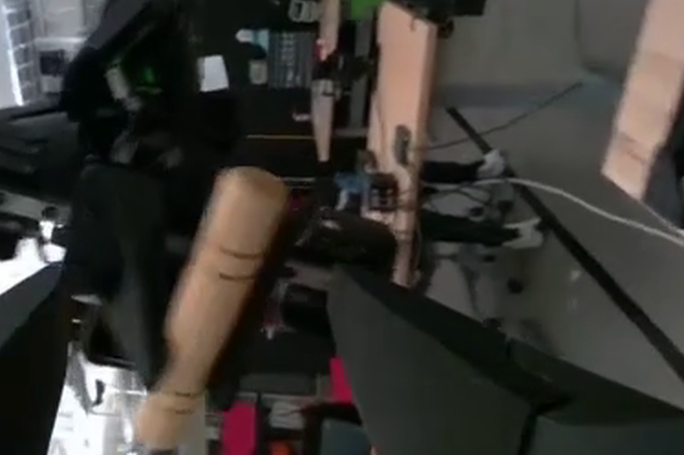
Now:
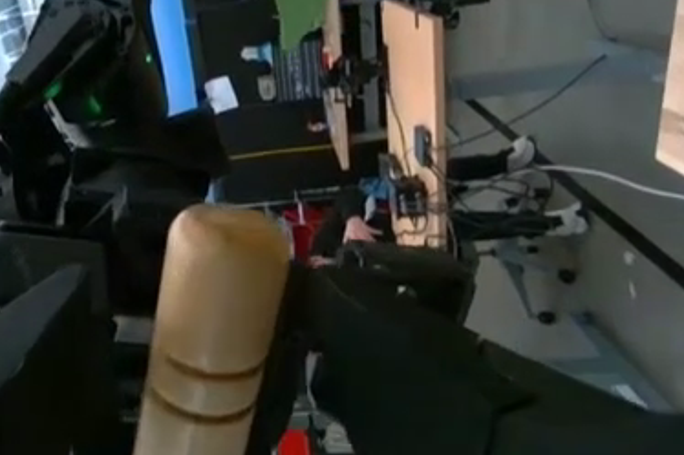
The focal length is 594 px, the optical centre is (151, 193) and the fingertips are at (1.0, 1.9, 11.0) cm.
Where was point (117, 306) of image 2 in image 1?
[168, 223]
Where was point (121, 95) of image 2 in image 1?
[170, 70]
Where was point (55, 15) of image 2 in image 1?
out of view
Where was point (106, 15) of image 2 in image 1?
[167, 1]
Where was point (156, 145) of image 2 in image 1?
[190, 115]
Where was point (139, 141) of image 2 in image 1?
[178, 110]
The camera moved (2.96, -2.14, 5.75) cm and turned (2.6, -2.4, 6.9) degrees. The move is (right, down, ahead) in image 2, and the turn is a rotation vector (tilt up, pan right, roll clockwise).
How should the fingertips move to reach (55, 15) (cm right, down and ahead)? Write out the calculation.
Same point in image 1: out of view, so can't triangulate
Estimated depth ≈ 27.3 cm
Right of the camera = (x − centre x) × depth ÷ focal length = (55 − 151) × 27.3 ÷ 594 = -4.4 cm
Down from the camera = (y − centre y) × depth ÷ focal length = (15 − 193) × 27.3 ÷ 594 = -8.2 cm
Offset = (right, down, depth) − fingertips = (-4.4, -8.2, 27.3) − (1.0, 1.9, 11.0) = (-5.4, -10.1, 16.3) cm
Between the fingers? no
